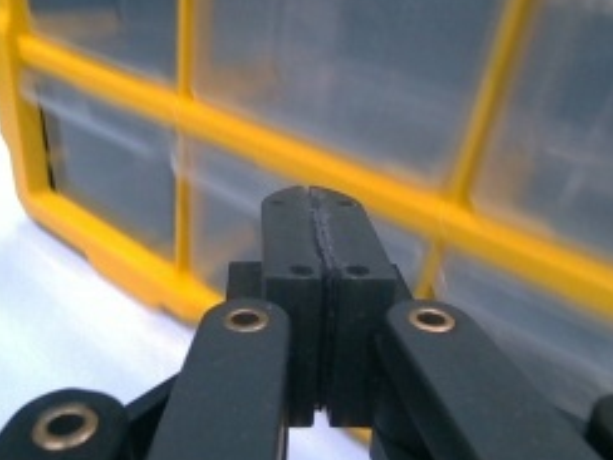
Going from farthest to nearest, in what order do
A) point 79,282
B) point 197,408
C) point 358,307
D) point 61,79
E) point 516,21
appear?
point 79,282
point 61,79
point 516,21
point 358,307
point 197,408

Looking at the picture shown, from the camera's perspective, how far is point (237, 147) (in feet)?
0.71

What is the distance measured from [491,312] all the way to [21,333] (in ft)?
0.73

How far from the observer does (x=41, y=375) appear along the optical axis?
0.808ft

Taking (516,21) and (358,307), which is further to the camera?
(516,21)

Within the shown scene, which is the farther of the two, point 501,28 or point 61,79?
point 61,79

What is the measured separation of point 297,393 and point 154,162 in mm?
190

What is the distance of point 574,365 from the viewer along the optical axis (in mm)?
175

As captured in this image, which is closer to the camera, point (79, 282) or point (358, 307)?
point (358, 307)

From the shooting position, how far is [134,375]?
255 millimetres

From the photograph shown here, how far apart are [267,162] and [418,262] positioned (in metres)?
0.07

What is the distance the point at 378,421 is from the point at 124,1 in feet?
0.72

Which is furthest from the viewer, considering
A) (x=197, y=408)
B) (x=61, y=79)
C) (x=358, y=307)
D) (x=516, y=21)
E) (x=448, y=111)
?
(x=61, y=79)

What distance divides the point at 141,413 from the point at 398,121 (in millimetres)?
139

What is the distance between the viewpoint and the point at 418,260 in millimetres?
186

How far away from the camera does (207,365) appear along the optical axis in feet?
0.21

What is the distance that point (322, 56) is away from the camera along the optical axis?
0.621 ft

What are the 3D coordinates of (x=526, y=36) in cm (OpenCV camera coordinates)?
(5.9, -5.2, 15.1)

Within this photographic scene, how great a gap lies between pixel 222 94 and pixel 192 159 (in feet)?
0.10

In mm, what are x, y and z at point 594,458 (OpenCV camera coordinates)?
(27, 22, 54)

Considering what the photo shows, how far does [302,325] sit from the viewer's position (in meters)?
0.09

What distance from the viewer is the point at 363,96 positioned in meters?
0.19

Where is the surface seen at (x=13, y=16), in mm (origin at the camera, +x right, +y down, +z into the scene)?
(-154, -113, 273)
